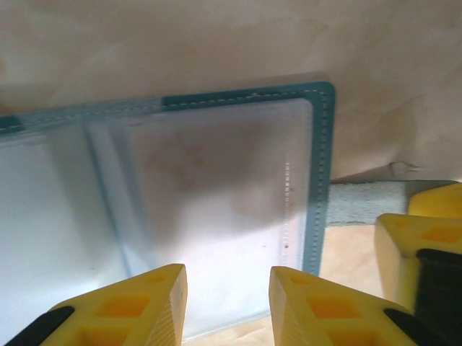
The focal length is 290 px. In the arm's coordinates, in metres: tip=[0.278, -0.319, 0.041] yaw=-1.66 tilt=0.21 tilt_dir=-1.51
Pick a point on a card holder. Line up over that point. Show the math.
Card holder: pixel (206, 182)
Spot straight below the gripper: (216, 235)
Error right in the picture: about -0.004 m
Error up in the picture: about 0.024 m
Picture right, in the arm's axes = (cos(yaw), sin(yaw)) = (cos(-1.66), sin(-1.66)) = (-0.089, -0.996)
Picture up, in the arm's axes = (-sin(yaw), cos(yaw)) = (0.996, -0.089)
Move = error right * picture right + error up * picture up = -0.004 * (-0.089, -0.996) + 0.024 * (0.996, -0.089) = (0.024, 0.002) m
Target = tip + move = (0.278, -0.319) + (0.024, 0.002) = (0.302, -0.317) m
Distance to move = sqrt(0.024^2 + 0.002^2) = 0.024 m
Lined up before moving (within 0.02 m)? 0.024 >= 0.02, so no
